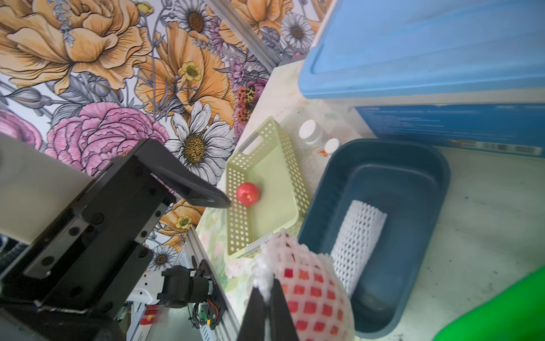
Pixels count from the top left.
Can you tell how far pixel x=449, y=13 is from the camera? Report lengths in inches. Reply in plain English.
The camera is separated from pixel x=449, y=13 by 6.5 in.
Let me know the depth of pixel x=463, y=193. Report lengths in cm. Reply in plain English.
The distance between the lens and pixel x=463, y=193 is 25.1 cm.
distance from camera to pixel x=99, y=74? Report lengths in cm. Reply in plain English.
Relative to the camera, pixel x=99, y=74 sits at a depth of 54.2 cm.
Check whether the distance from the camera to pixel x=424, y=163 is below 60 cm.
Yep
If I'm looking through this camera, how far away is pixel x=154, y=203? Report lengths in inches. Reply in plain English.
The range from the camera to pixel x=154, y=203 is 6.9 in.
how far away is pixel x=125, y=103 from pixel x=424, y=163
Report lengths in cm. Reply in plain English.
Measured point to point, pixel x=424, y=163 and pixel x=125, y=103 are 76.0 cm apart.
